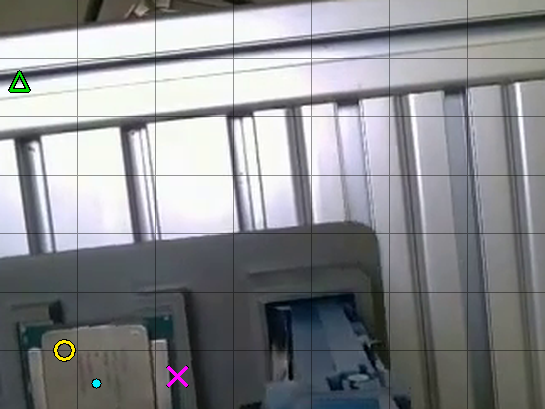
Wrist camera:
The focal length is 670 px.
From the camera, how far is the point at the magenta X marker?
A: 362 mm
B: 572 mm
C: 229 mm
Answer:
C
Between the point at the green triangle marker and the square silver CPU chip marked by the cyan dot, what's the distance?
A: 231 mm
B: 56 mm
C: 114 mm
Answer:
C
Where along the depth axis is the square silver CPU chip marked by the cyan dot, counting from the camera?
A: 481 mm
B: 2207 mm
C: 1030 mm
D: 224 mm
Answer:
D
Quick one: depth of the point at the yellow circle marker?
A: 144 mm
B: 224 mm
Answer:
B
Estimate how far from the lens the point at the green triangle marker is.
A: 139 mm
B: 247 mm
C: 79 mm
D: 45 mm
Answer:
B
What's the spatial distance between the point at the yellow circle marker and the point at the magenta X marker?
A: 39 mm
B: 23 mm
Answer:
A
